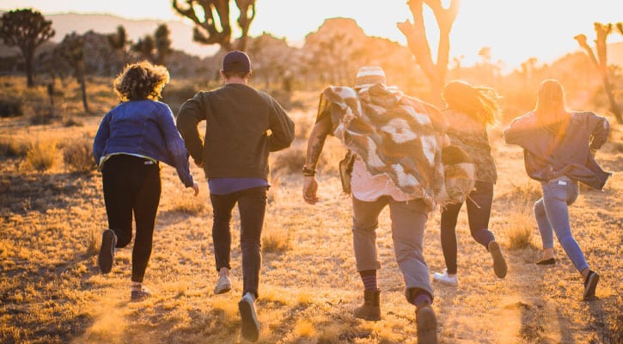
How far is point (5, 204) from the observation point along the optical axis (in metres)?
7.70

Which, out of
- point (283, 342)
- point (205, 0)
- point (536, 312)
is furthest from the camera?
point (205, 0)

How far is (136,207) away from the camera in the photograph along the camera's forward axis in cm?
380

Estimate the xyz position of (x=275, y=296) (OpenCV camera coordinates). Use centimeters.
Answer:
(-30, 103, 406)

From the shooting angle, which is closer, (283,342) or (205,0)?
(283,342)

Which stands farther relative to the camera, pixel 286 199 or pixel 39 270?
pixel 286 199

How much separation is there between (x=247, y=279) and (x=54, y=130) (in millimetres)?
17951

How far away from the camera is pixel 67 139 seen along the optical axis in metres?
13.6

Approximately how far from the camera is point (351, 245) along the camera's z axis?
20.1 ft

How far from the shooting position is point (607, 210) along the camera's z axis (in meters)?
7.30

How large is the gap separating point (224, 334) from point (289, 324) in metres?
0.47

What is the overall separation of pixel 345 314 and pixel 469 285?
58.7 inches

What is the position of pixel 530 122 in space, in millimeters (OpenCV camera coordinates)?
(1974, -445, 4387)

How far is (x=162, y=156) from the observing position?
3887 millimetres

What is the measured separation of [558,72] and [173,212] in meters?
79.4

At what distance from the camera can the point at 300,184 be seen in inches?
398

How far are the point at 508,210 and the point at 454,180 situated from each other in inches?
196

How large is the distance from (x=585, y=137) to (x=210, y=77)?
7196 centimetres

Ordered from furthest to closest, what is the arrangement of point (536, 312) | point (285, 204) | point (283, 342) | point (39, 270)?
point (285, 204) > point (39, 270) > point (536, 312) > point (283, 342)

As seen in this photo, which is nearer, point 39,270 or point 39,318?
point 39,318

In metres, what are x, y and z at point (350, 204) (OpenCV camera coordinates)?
(0.67, 0.56, 8.49)

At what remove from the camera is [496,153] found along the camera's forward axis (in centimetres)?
1370

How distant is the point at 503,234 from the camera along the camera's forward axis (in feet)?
21.0
